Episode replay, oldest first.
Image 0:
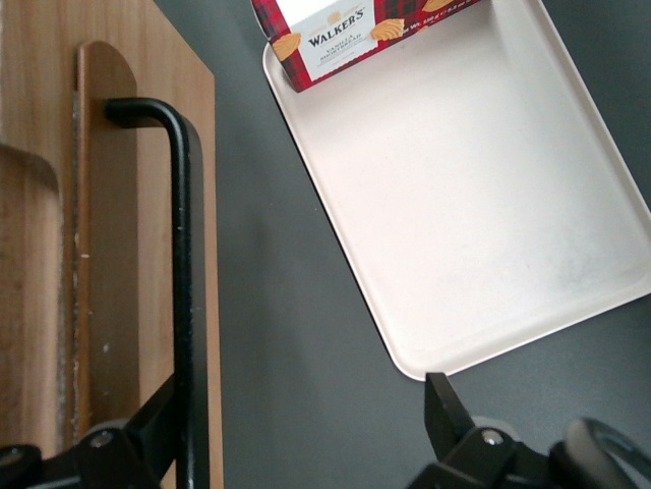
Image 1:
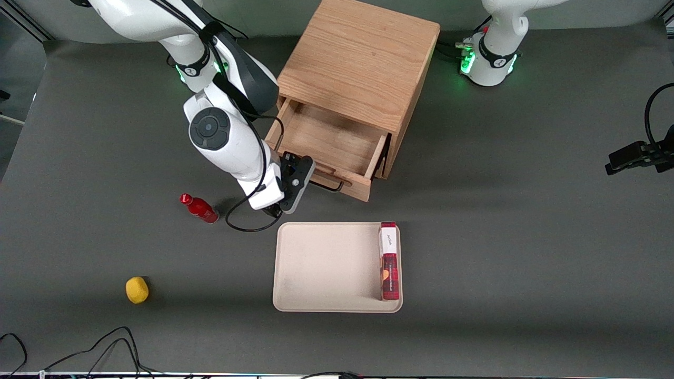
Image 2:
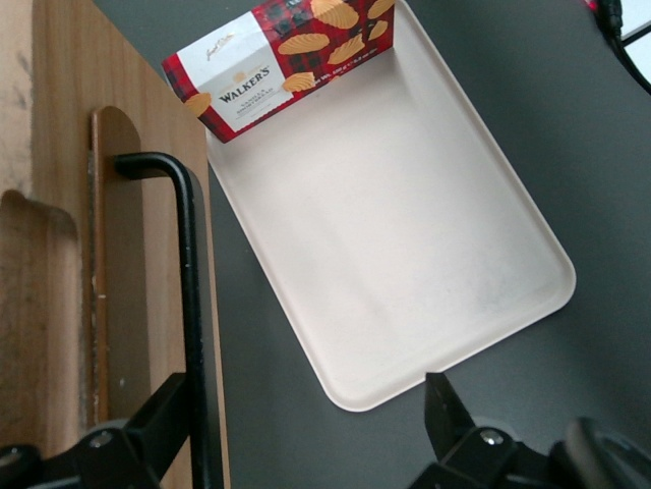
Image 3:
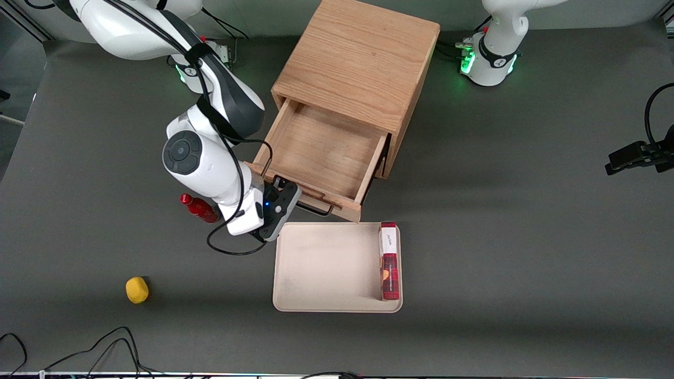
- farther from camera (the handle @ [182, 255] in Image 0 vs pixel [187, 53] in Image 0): Pixel [187, 53] in Image 0.
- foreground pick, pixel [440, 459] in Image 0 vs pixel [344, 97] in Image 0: Pixel [440, 459] in Image 0.
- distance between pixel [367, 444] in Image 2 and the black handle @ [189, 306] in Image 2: 31.5 cm.
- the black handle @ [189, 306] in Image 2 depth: 13.7 cm.
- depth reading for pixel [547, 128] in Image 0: 37.2 cm.
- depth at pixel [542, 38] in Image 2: 40.5 cm.
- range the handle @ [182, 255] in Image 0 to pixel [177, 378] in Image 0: 4.0 cm.
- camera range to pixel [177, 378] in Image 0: 12.6 cm.
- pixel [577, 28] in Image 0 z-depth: 37.1 cm.
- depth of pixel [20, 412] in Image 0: 11.8 cm.
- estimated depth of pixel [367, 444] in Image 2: 38.4 cm.
